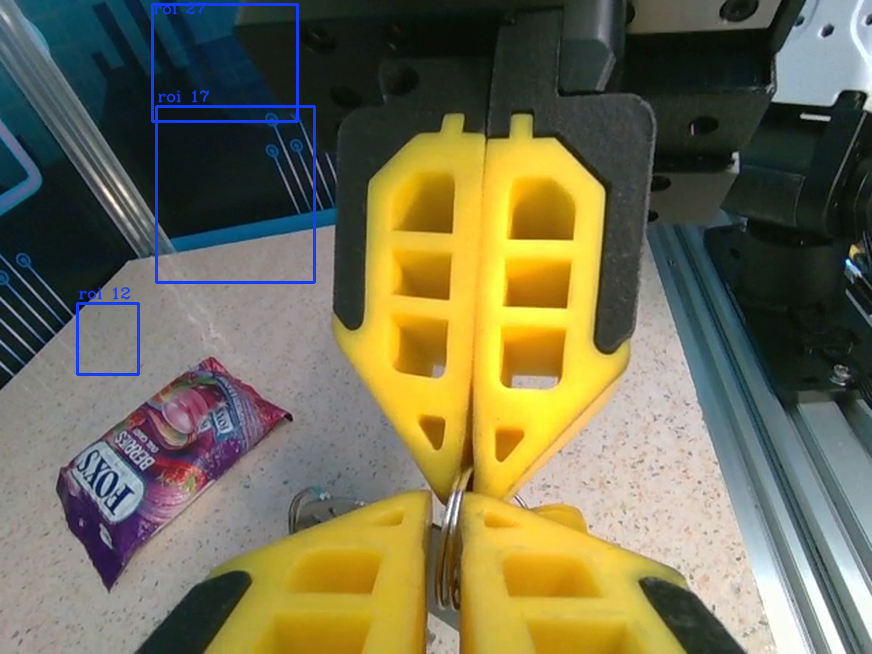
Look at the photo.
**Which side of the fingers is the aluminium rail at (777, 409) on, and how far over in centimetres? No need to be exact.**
right by 21

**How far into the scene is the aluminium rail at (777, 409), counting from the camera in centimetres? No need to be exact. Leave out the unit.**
33

